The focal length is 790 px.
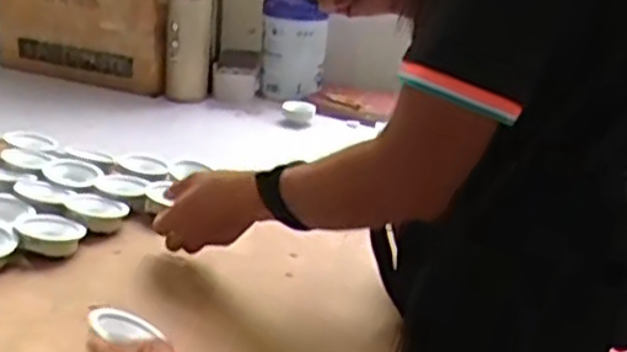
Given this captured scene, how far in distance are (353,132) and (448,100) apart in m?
0.96

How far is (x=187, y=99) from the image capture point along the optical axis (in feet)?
5.19

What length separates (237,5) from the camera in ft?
5.47

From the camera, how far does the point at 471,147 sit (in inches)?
23.35

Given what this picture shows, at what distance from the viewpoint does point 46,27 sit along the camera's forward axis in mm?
1562

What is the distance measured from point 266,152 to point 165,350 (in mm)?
1011

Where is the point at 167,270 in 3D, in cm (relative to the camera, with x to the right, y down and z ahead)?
(-15.9, 10.2, 85.4)

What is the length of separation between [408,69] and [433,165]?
0.09 metres

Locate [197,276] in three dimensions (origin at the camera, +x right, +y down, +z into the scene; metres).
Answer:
(-0.126, 0.108, 0.848)

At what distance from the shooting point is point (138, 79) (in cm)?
156.0

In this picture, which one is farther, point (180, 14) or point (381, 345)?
point (180, 14)

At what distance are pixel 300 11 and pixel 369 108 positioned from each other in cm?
23.8

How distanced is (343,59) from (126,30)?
437mm

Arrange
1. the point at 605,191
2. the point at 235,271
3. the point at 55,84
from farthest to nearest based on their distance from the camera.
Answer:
1. the point at 55,84
2. the point at 235,271
3. the point at 605,191

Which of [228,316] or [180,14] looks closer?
[228,316]

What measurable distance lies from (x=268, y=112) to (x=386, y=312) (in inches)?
31.09

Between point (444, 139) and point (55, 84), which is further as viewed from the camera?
point (55, 84)

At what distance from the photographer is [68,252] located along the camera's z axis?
855 mm

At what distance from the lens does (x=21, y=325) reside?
0.72 meters

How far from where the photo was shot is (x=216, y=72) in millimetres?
1559

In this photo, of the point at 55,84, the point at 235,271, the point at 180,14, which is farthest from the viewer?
the point at 55,84

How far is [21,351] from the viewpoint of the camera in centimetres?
68.0

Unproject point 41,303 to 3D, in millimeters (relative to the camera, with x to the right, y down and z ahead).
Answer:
(-262, 123, 754)
